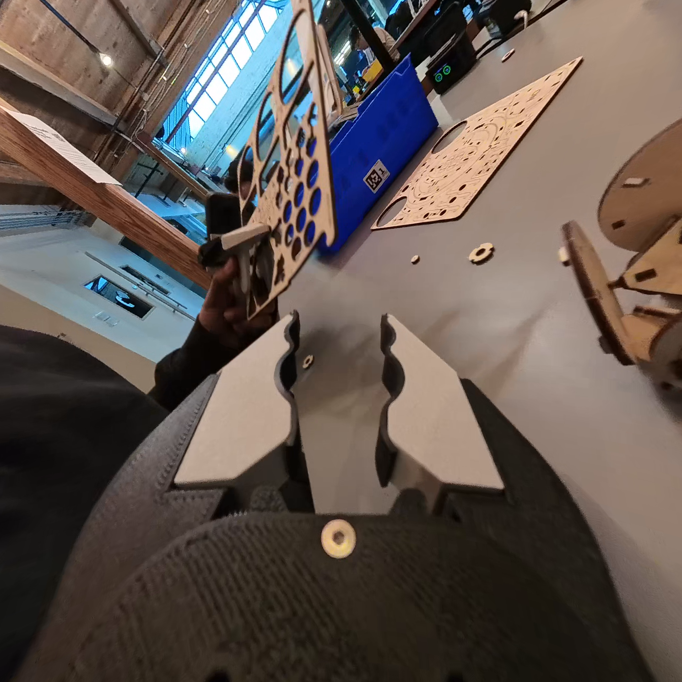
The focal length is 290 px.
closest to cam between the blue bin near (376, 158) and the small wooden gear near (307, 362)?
Between the blue bin near (376, 158) and the small wooden gear near (307, 362), the one closer to the camera is the small wooden gear.
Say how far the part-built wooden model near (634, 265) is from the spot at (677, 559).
The distance separating the part-built wooden model near (634, 265) and the spot at (677, 559) is roughly 91 mm.
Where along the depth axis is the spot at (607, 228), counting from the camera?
The z-distance from the camera to the spot at (607, 228) is 111 mm.
